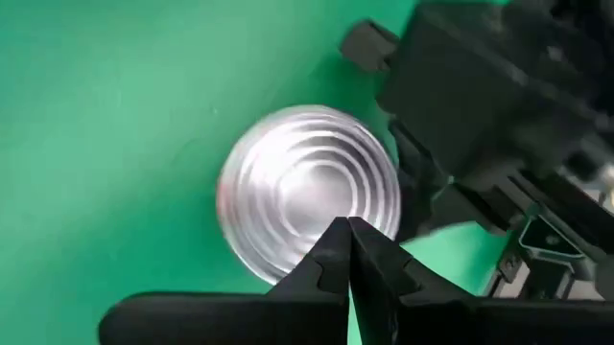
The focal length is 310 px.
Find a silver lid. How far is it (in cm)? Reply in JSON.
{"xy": [308, 172], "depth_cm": 16.2}
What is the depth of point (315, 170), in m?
0.163
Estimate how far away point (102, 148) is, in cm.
13.1
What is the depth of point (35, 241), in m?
0.120
